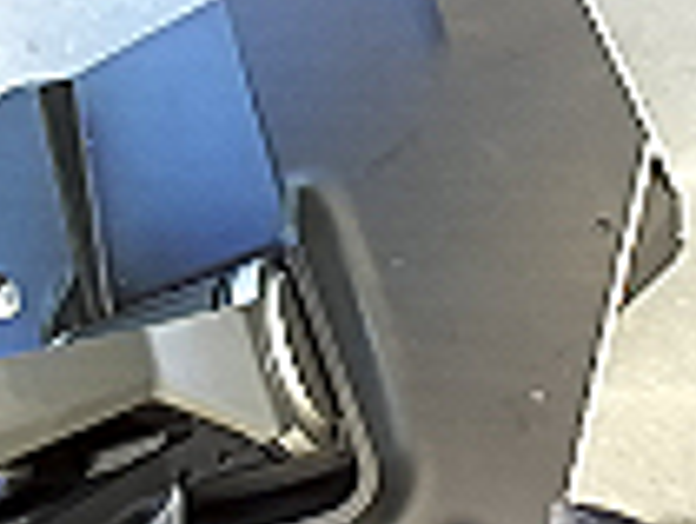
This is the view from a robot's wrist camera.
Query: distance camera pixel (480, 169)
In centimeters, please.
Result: About 37.8 centimeters.
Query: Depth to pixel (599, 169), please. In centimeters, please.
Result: About 37.9 centimeters.
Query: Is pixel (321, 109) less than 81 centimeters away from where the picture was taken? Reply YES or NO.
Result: YES.
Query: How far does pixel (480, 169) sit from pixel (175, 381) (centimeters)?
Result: About 22.3 centimeters.
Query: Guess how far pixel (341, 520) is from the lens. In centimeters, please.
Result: About 36.2 centimeters.
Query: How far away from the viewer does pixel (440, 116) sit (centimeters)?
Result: About 38.4 centimeters.
